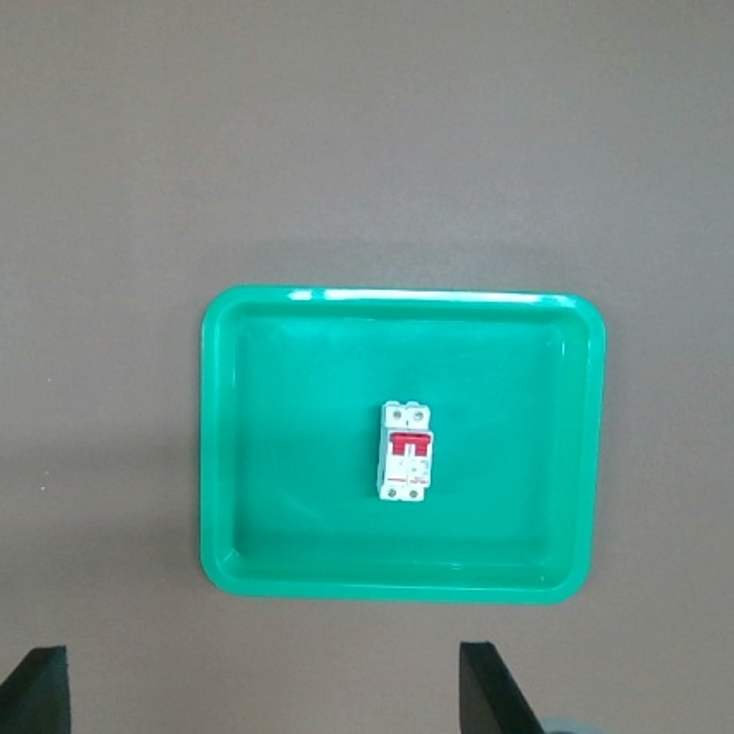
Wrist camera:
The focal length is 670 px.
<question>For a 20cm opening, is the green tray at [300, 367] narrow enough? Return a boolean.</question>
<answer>false</answer>
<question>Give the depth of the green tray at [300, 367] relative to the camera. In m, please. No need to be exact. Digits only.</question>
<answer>0.58</answer>
